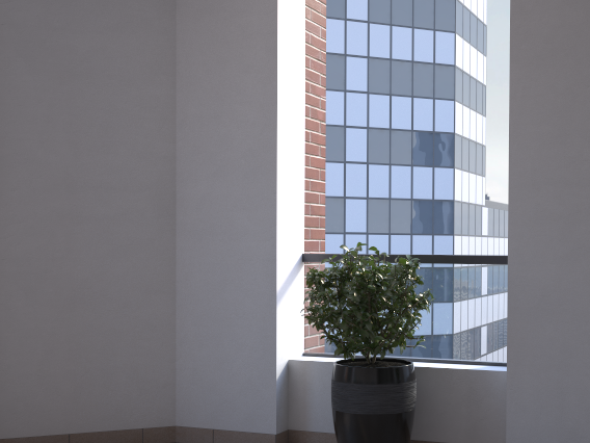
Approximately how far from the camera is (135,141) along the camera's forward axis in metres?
5.36

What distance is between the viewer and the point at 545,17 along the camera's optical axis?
451cm

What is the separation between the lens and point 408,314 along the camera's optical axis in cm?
461

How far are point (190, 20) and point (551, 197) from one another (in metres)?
2.31

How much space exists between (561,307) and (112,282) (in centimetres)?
249

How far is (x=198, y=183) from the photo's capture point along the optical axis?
5.36 metres

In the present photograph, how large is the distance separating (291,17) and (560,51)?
1.60 meters

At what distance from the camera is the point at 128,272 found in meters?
5.32

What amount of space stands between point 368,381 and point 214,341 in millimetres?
1131

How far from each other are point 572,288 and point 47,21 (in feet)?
10.3

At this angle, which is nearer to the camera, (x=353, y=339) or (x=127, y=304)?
(x=353, y=339)

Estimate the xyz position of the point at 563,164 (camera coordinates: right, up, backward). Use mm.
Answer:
(1318, 281, -4445)

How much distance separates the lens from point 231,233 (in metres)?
5.26

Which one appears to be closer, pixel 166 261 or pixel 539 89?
pixel 539 89

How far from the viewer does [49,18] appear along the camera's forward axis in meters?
5.23

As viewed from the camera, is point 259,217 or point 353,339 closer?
point 353,339

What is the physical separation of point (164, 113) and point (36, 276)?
1.15m

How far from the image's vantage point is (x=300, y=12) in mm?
5423

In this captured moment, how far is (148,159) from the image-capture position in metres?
5.38

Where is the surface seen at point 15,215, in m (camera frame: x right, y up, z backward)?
(-1.50, 0.03, -5.14)

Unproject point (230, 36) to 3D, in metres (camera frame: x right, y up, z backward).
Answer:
(-0.36, 1.03, -5.29)
